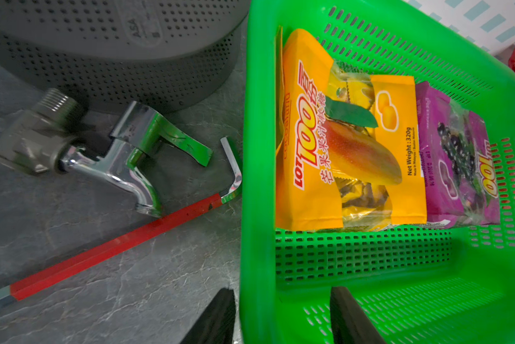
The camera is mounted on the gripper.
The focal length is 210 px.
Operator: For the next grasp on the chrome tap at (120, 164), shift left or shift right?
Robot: left
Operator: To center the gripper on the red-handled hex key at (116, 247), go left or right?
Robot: left
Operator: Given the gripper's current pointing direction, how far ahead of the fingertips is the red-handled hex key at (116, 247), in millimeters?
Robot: 46
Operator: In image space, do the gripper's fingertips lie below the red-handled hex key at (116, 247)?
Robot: yes
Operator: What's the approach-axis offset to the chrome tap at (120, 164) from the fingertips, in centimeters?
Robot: 7.0
